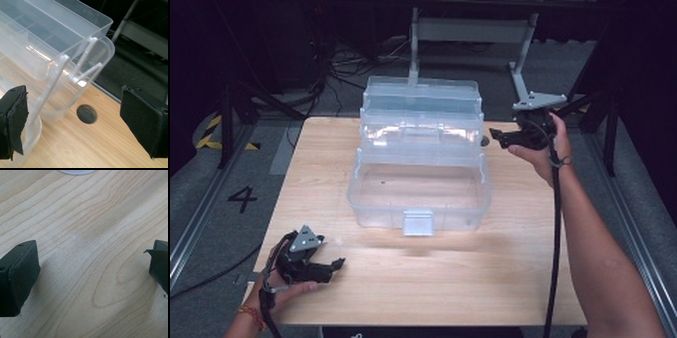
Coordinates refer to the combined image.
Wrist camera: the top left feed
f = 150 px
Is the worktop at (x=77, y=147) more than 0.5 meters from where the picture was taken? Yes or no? no
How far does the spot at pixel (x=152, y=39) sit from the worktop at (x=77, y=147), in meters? 1.373 meters
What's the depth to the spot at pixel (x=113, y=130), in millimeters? 345 millimeters
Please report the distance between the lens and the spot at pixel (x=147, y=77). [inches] 63.2 inches
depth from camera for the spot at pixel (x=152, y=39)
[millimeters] 1418 millimeters
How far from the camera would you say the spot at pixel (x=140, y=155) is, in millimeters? 329 millimeters
